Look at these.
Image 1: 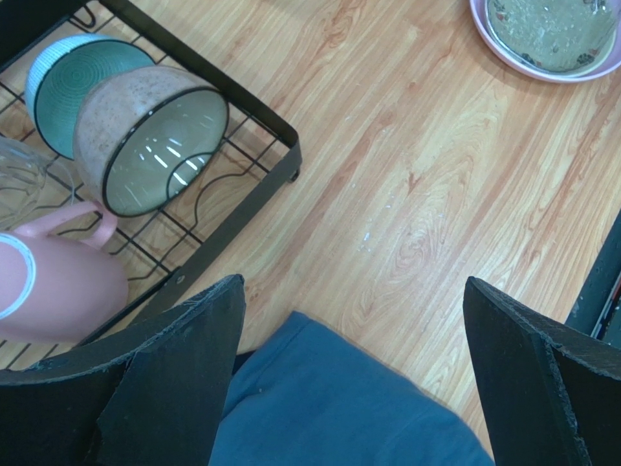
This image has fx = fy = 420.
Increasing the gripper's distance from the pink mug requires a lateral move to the right.
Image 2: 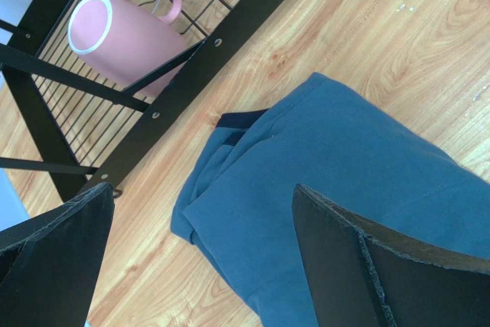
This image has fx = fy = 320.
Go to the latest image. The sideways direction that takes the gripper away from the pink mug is right.
